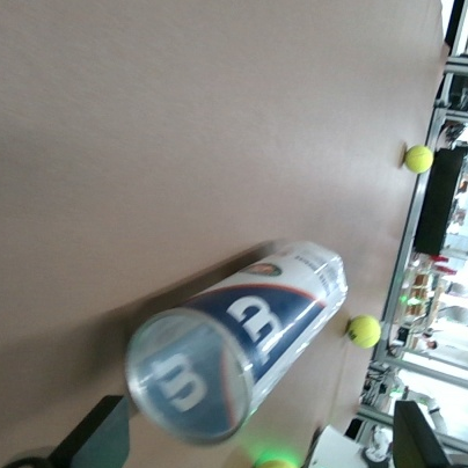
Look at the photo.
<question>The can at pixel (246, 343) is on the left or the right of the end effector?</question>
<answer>Left.</answer>
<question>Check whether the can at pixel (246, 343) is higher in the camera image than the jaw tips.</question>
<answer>Yes.</answer>
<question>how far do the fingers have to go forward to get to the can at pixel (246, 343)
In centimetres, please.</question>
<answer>~7.4 centimetres.</answer>
